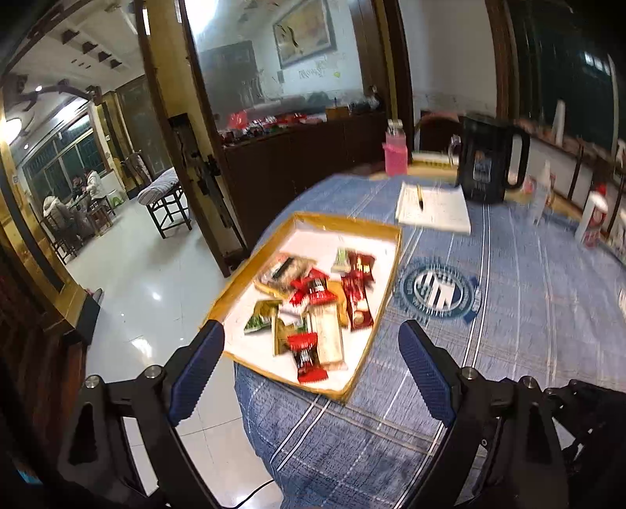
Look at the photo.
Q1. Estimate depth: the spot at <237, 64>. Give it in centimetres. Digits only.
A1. 99.9

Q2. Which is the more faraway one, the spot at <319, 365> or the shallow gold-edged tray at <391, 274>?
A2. shallow gold-edged tray at <391, 274>

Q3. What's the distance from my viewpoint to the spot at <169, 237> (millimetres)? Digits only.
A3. 2229

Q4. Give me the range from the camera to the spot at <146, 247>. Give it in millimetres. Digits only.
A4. 2180

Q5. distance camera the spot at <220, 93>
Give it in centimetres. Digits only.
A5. 104.9

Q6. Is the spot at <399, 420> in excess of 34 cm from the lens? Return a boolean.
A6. False

